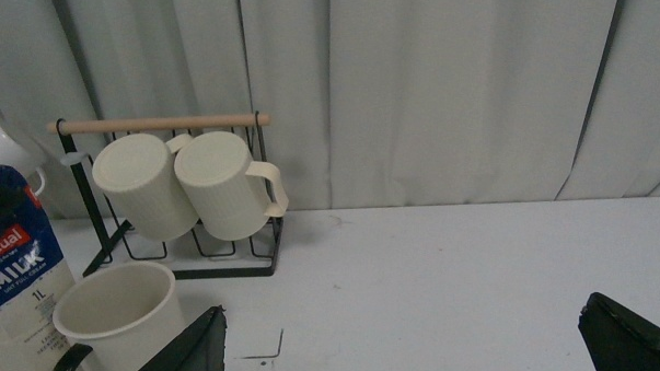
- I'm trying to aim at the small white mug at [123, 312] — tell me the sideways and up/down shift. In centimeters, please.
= left by 22.1, down by 21.4
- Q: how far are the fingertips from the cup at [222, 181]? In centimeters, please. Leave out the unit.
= 34.3
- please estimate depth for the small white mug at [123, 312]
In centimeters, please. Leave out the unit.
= 40.4
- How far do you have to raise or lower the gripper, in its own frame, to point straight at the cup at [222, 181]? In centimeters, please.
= down by 11.3
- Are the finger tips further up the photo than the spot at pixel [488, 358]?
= yes
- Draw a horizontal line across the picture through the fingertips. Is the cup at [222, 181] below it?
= no
